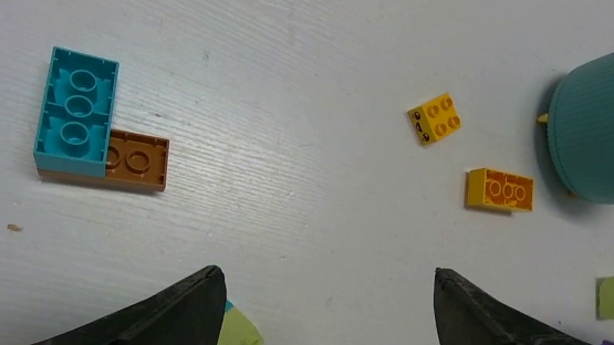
- Sweeping upward from the bottom border of the picture, would the small orange plastic brick at (436,119) be reached after the orange lego at (496,190)?
[A] yes
[B] no
- [A] yes
- Which horizontal direction in the camera image points from the small orange plastic brick at (436,119) toward the cyan lego at (80,91): right or left?
[A] left
[B] right
- [A] left
- If this photo were printed on thin paper and held up to a light, would the small orange plastic brick at (436,119) look to the right or left of the cyan lego at (80,91) when seen from the back?
[A] right
[B] left
- [B] left
- If the camera moved only as far as the cyan lego at (80,91) is away, would it still fall short of the small orange plastic brick at (436,119)?
[A] yes
[B] no
- [A] yes
- If the gripper pushed the orange lego at (496,190) sideways away from itself, which way would the orange lego at (496,190) slide, left or right, from the camera's view?
[A] left
[B] right
- [B] right
- If the camera were focused on the orange lego at (496,190), would switching to the cyan lego at (80,91) mean focusing farther away?
[A] no
[B] yes
- [A] no
